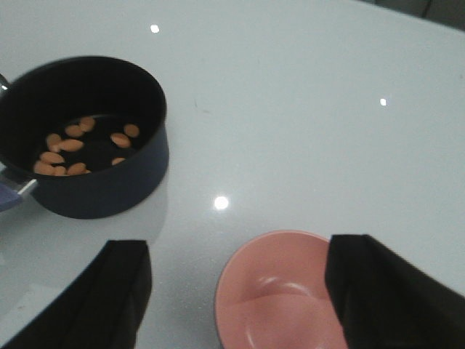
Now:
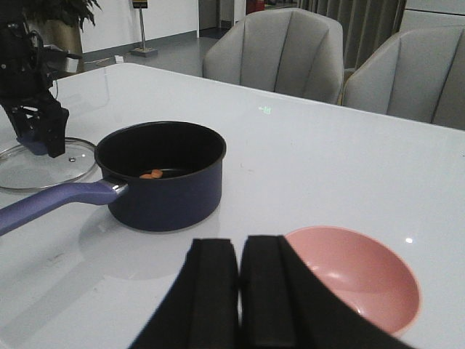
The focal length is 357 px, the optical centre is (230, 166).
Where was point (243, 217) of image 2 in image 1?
[194, 187]
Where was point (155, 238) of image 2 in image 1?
[89, 225]
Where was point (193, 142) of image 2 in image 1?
[128, 84]
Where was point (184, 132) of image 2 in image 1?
[114, 72]
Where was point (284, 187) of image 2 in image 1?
[245, 136]
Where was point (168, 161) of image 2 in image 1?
[101, 105]
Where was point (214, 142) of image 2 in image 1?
[153, 93]
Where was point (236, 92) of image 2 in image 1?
out of view
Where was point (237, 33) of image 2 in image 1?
out of view
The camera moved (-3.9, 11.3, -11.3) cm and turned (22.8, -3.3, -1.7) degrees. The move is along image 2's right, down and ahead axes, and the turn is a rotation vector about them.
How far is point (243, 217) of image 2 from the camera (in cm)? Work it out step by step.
Match in image 1: (194, 187)
Lens distortion: small
Corrected for the turn = (194, 187) rotated by (-22.8, 3.3, 1.7) degrees = (209, 340)
Shift in y = 340 − 217 = 123 px
Pixels from centre = 340 − 166 = 174 px
Depth = (focal length × move down − pixels from centre × move ahead) / shift = (357 × 11.3 − 174 × (-11.3)) / 123 = (4034.1 − (-1966.2)) / 123 = 6000.3 / 123 = 48.8 cm
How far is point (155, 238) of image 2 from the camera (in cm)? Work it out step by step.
Match in image 1: (89, 225)
Lens distortion: small
Corrected for the turn = (89, 225) rotated by (-22.8, 3.3, 1.7) degrees = (88, 382)
Shift in y = 382 − 238 = 144 px
Pixels from centre = 382 − 166 = 216 px
Depth = (focal length × move down − pixels from centre × move ahead) / shift = (357 × 11.3 − 216 × (-11.3)) / 144 = (4034.1 − (-2440.8)) / 144 = 6474.9 / 144 = 45.0 cm
